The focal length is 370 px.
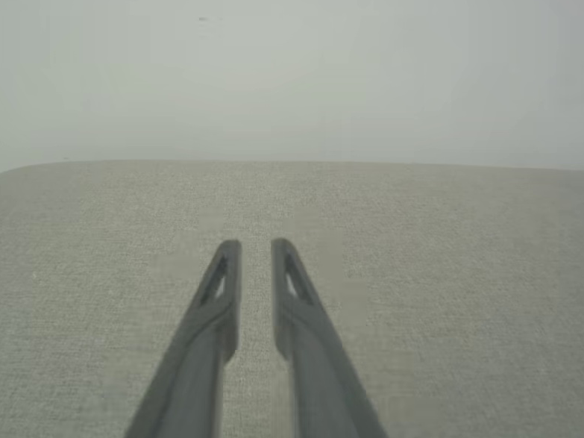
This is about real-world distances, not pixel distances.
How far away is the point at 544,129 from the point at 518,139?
1.82 inches

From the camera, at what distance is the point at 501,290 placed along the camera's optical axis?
27.9 centimetres

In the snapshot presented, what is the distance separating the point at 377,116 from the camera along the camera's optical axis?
2.109 ft

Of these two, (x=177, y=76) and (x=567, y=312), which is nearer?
(x=567, y=312)

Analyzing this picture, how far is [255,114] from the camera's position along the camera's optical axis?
0.632 meters

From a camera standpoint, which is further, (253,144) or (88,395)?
(253,144)

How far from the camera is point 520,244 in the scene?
32.9cm

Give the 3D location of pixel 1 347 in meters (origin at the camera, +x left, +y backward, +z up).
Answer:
(0.184, -0.213, -0.081)

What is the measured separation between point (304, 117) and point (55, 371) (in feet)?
1.759

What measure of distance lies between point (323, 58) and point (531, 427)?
0.546 meters

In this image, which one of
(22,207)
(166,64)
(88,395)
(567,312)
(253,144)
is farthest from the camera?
(253,144)

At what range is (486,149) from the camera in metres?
0.682

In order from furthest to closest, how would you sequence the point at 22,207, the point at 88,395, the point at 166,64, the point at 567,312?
1. the point at 166,64
2. the point at 22,207
3. the point at 567,312
4. the point at 88,395

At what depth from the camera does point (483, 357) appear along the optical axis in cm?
23.1

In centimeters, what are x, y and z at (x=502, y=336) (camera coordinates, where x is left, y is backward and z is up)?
(-13.9, -24.5, -7.8)

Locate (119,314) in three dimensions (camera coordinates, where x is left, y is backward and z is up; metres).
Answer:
(0.118, -0.240, -0.065)

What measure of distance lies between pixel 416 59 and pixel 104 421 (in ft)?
2.057

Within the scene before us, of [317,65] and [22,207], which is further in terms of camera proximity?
[317,65]

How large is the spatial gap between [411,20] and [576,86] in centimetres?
31.2

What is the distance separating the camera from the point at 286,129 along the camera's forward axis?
0.648 metres

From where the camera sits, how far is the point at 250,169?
462mm

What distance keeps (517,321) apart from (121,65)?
0.637m

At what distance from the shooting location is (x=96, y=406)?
0.617 feet
